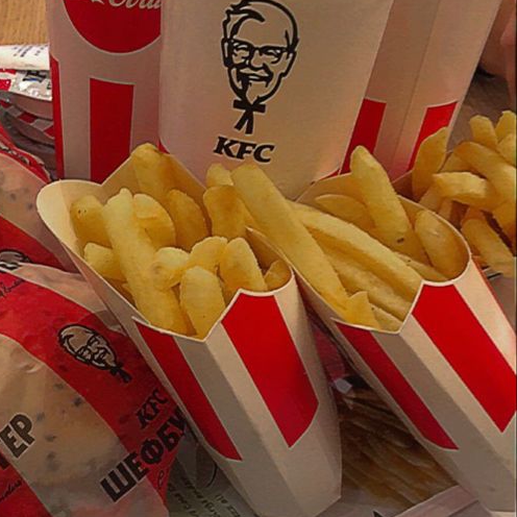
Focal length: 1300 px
What's the length of the vector from the fries carton at (234, 375) to point (290, 429) in mm? Return JSON. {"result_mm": 35}
Can you estimate how far point (255, 219) is from point (282, 339) in mm? Return JSON. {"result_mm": 41}
How far does the fries carton at (234, 375) lie from the point of view of this shot in mm? Return JSON. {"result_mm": 435}
How far does point (255, 219) lie from the point of view of this shot in mm? Return JSON. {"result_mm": 440}
What's the camera depth reading for point (282, 339) in mm? Return JSON. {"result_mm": 439}
